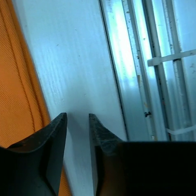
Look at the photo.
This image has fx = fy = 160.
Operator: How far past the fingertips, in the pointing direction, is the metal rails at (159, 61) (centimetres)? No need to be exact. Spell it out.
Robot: four centimetres
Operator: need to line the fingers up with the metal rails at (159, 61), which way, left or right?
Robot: right
